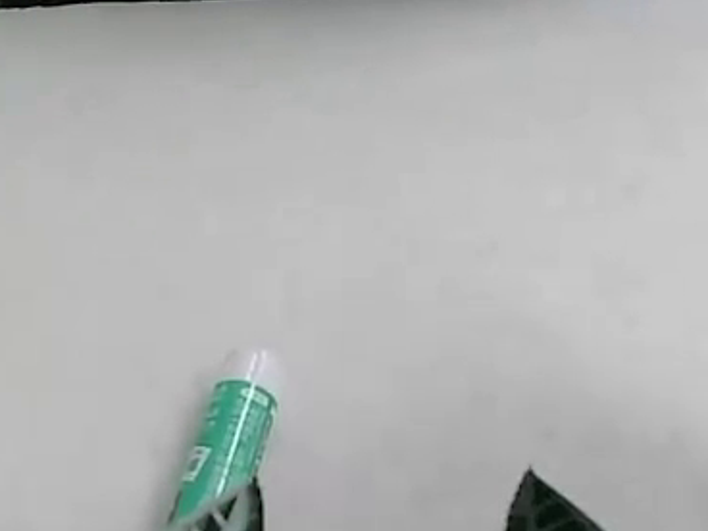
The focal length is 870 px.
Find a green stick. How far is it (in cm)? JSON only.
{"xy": [227, 443], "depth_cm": 23.7}
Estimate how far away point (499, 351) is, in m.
0.27
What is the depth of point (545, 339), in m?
0.28
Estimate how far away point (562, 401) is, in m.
0.26
